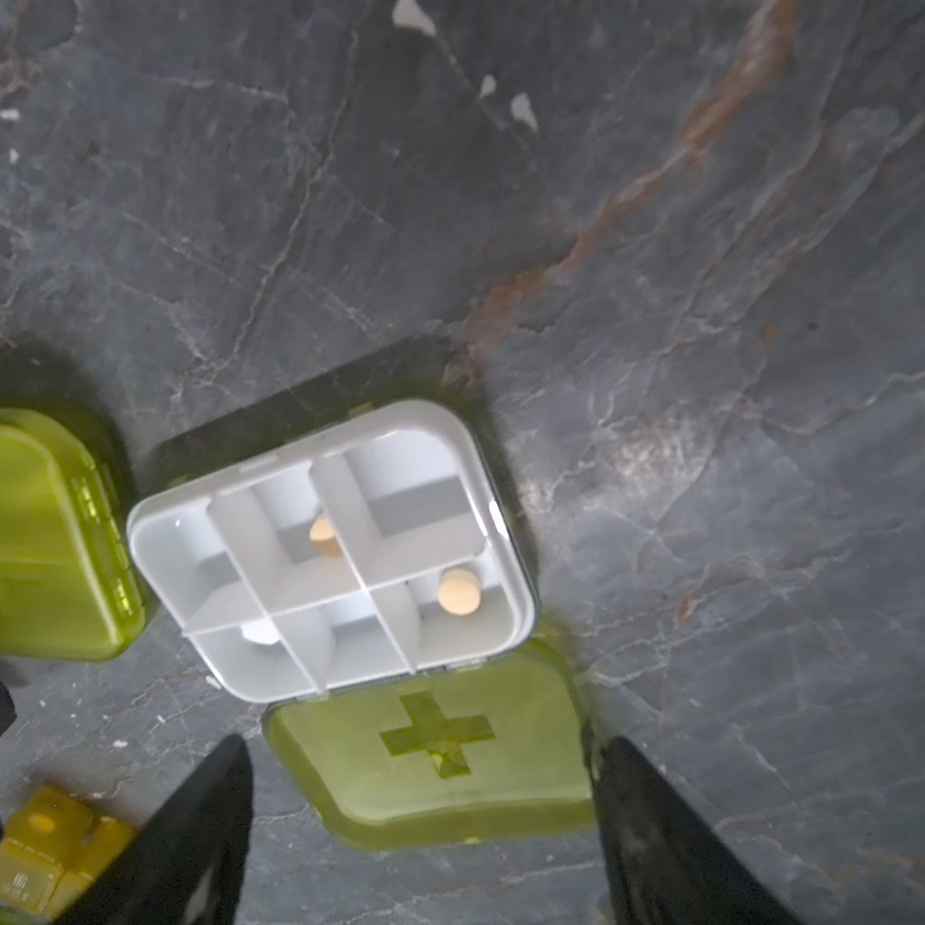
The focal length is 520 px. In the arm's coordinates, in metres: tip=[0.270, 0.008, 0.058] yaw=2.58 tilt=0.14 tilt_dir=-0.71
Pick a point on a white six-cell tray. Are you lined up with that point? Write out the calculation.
White six-cell tray: at (330, 545)
Going straight down, the gripper lands at: (460, 597)
Error right in the picture: about -0.035 m
Error up in the picture: about 0.010 m
Picture right, in the arm's axes = (cos(yaw), sin(yaw)) = (cos(2.58), sin(2.58)) = (-0.846, 0.533)
Picture up, in the arm's axes = (-sin(yaw), cos(yaw)) = (-0.533, -0.846)
Move = error right * picture right + error up * picture up = -0.035 * (-0.846, 0.533) + 0.010 * (-0.533, -0.846) = (0.024, -0.027) m
New position = tip + move = (0.270, 0.008) + (0.024, -0.027) = (0.294, -0.019) m
Length of the move = sqrt(0.024^2 + (-0.027)^2) = 0.036 m
Lined up (within 0.02 m)? 0.036 >= 0.02, so no
